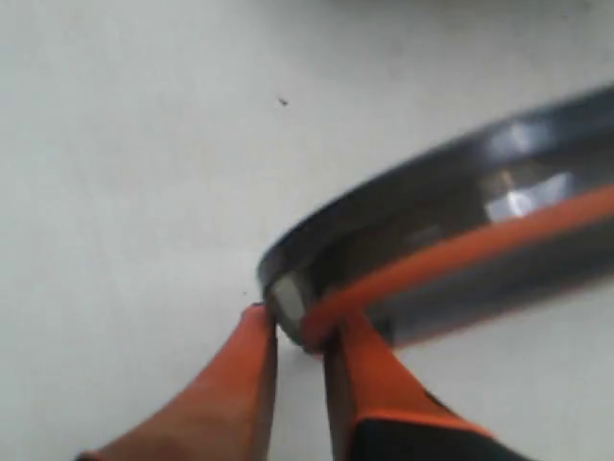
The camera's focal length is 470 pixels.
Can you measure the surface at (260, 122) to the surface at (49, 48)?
Approximately 6.7 centimetres.
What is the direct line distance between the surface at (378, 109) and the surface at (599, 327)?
Approximately 15.4 centimetres.
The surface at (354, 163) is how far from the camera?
Approximately 17.4 centimetres.
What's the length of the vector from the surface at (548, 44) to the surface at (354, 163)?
Approximately 8.4 centimetres.
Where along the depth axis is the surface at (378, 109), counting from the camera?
Approximately 17.0 centimetres.
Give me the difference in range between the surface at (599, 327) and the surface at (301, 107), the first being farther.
Approximately 6.0 centimetres.
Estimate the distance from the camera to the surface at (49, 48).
Approximately 14.3 centimetres.
